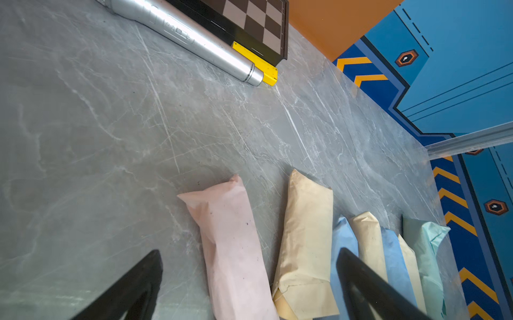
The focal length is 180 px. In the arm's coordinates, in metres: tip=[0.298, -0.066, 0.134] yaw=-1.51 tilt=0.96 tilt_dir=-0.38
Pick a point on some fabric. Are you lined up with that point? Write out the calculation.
Fabric: pixel (220, 208)
Spot straight below the gripper: (190, 244)
Gap right in the image ≈ 0.012 m
Gap up in the image ≈ 0.031 m
Image right, in the arm's axes = (cos(yaw), sin(yaw)) = (cos(-1.51), sin(-1.51)) = (0.061, -0.998)
Image up, in the arm's axes = (-sin(yaw), cos(yaw)) = (0.998, 0.061)
Move = gap right × image right + gap up × image up = 0.012 × (0.061, -0.998) + 0.031 × (0.998, 0.061) = (0.032, -0.010) m
Goal = tip + move = (0.298, -0.066) + (0.032, -0.010) = (0.330, -0.076) m
Distance to move = √(0.032² + (-0.010)²) = 0.034 m
Lined up (within 0.02 m)? 0.034 ≥ 0.02, so no
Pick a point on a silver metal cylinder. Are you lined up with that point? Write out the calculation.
Silver metal cylinder: pixel (155, 14)
Spot straight below the gripper: (190, 244)
Gap right in the image ≈ -0.078 m
Gap up in the image ≈ 0.237 m
Image right, in the arm's axes = (cos(yaw), sin(yaw)) = (cos(-1.51), sin(-1.51)) = (0.061, -0.998)
Image up, in the arm's axes = (-sin(yaw), cos(yaw)) = (0.998, 0.061)
Move = gap right × image right + gap up × image up = -0.078 × (0.061, -0.998) + 0.237 × (0.998, 0.061) = (0.232, 0.092) m
Goal = tip + move = (0.298, -0.066) + (0.232, 0.092) = (0.530, 0.026) m
Distance to move = √(0.232² + 0.092²) = 0.250 m
Lined up (within 0.02 m)? 0.250 ≥ 0.02, so no
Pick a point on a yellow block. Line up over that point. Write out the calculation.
Yellow block: pixel (269, 70)
Spot straight below the gripper: (190, 244)
Gap right in the image ≈ 0.101 m
Gap up in the image ≈ 0.261 m
Image right, in the arm's axes = (cos(yaw), sin(yaw)) = (cos(-1.51), sin(-1.51)) = (0.061, -0.998)
Image up, in the arm's axes = (-sin(yaw), cos(yaw)) = (0.998, 0.061)
Move = gap right × image right + gap up × image up = 0.101 × (0.061, -0.998) + 0.261 × (0.998, 0.061) = (0.267, -0.085) m
Goal = tip + move = (0.298, -0.066) + (0.267, -0.085) = (0.565, -0.151) m
Distance to move = √(0.267² + (-0.085)²) = 0.280 m
Already lined up (within 0.02 m)? 0.280 ≥ 0.02, so no
